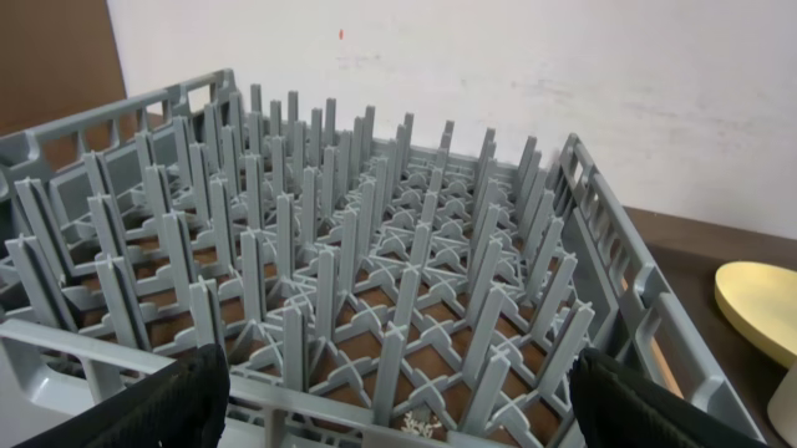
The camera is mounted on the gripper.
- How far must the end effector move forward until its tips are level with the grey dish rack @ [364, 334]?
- 17.2 cm forward.
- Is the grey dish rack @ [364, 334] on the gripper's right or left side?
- From what I can see, left.
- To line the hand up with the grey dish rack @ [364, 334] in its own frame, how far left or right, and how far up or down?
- Shift 2.9 cm left and 14.1 cm down.
